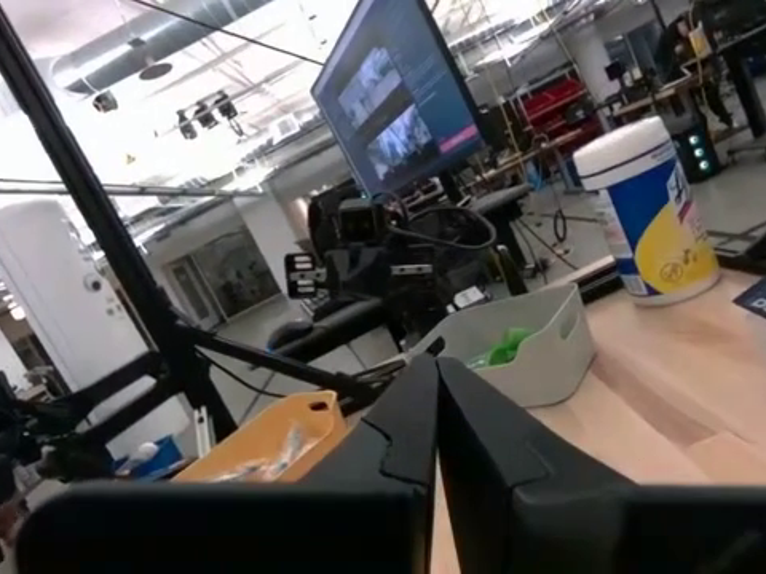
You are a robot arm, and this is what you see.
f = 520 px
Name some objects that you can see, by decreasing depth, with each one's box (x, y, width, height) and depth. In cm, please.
1. black computer tower: [665, 116, 58, 67]; 433.2 cm
2. computer monitor: [311, 0, 173, 196]; 122.9 cm
3. orange plastic bin: [172, 391, 176, 92]; 68.8 cm
4. green object: [466, 327, 69, 43]; 60.0 cm
5. white plastic bin: [412, 284, 183, 123]; 52.5 cm

